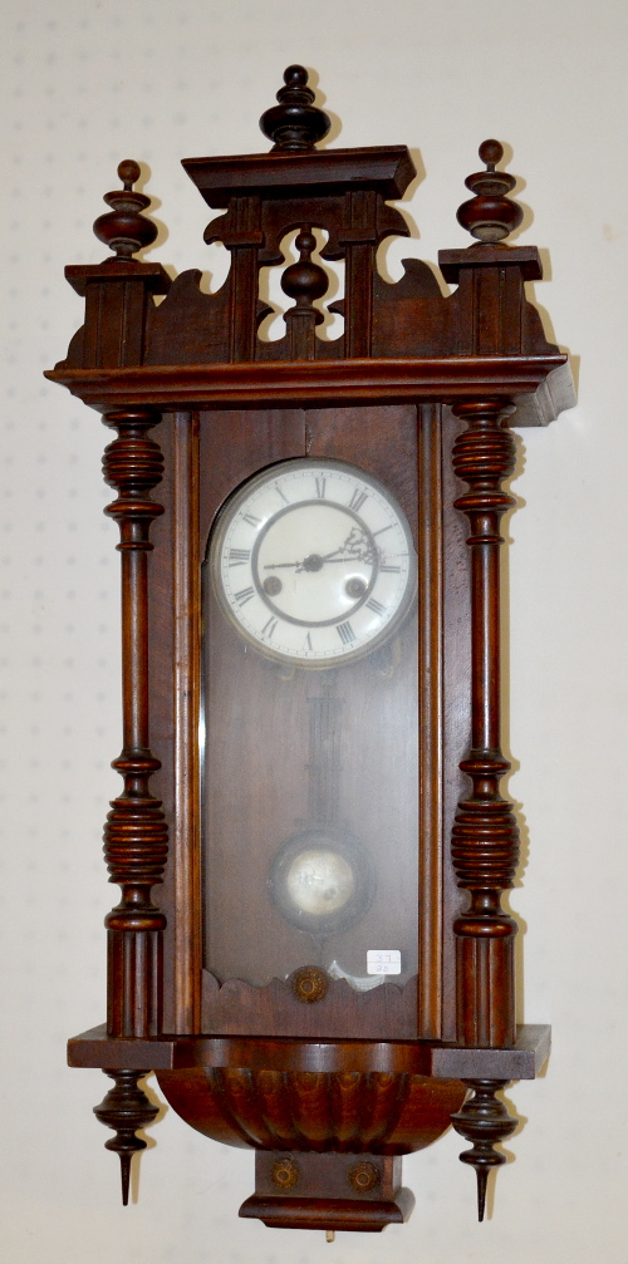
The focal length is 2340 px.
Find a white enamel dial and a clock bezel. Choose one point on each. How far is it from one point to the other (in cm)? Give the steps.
White enamel dial: at (312, 562), depth ≈ 173.8 cm
Clock bezel: at (229, 608), depth ≈ 175.0 cm
Offset in the image plane ≈ 7.1 cm
Depth offset = 175.0 − 173.8 = 1.2 cm
Distance = √(offset in the image plane² + depth offset²) = √(7.1² + 1.2²) = 7.2 cm
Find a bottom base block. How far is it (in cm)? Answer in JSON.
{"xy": [328, 1191], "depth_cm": 179.5}
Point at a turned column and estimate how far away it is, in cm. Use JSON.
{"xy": [486, 758], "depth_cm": 169.2}
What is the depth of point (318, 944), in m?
1.719
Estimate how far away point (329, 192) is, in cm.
174.1
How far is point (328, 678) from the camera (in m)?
1.737
